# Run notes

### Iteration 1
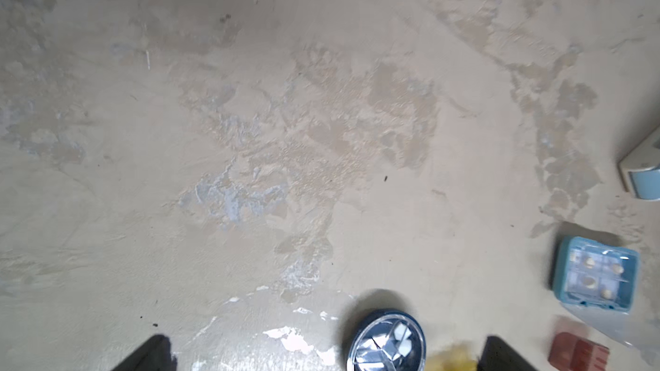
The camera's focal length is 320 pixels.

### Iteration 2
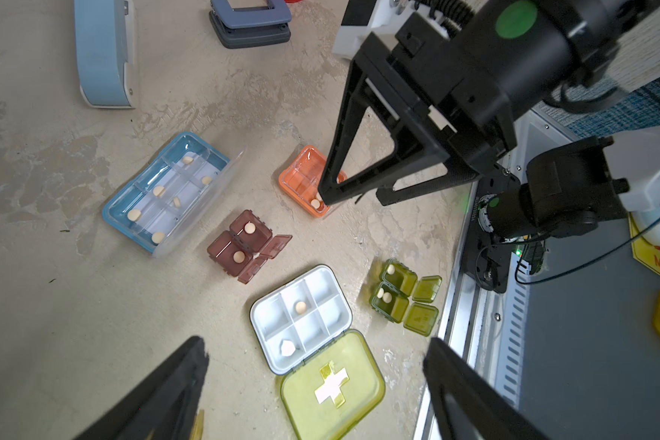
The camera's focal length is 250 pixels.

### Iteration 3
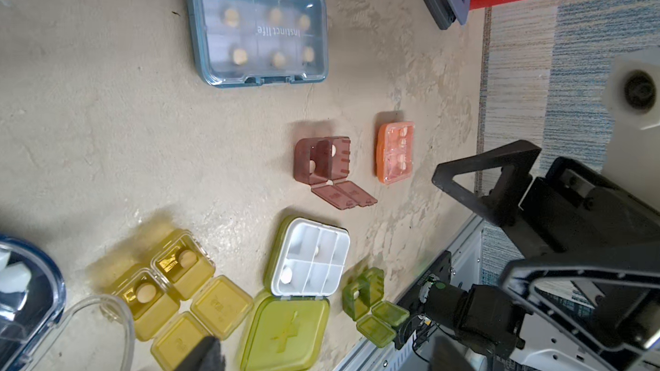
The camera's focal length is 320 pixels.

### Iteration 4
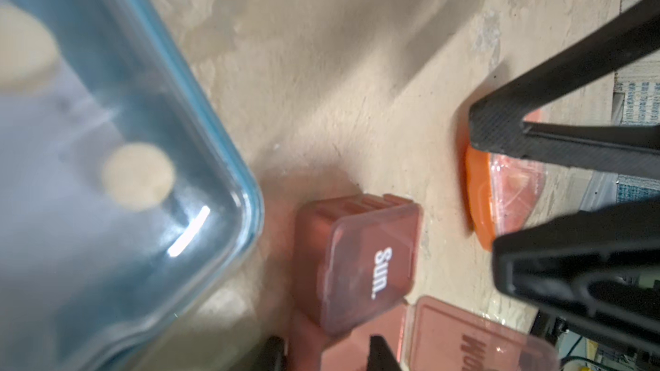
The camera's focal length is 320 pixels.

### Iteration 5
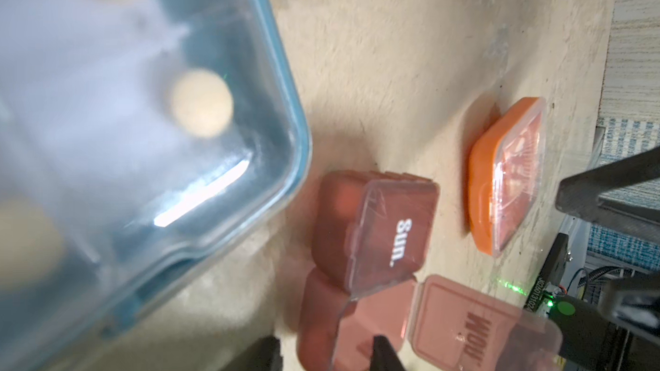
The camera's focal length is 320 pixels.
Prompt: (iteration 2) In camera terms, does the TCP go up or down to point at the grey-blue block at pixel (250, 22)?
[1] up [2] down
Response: 1

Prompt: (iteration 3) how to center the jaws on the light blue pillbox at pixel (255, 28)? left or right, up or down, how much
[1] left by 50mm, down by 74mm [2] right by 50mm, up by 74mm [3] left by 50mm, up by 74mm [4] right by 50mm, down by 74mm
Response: 3

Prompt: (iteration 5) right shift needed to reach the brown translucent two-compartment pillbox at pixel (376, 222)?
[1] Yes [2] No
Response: 1

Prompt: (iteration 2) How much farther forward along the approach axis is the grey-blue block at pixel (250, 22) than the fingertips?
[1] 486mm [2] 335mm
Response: 2

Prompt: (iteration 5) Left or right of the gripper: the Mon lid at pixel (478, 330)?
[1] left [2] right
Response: 2

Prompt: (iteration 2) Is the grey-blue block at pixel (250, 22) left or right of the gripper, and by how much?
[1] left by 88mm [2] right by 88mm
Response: 1

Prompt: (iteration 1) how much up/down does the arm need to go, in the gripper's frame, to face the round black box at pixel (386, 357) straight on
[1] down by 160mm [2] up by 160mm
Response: 1

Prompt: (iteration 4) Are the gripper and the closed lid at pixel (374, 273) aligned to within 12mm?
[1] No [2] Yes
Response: 1

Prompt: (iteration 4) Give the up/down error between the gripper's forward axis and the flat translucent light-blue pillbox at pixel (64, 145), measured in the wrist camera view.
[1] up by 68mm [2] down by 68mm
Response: 1

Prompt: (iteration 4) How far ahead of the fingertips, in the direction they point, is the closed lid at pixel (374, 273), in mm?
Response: 7mm.

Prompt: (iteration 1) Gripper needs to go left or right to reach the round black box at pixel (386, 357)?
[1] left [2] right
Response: 2

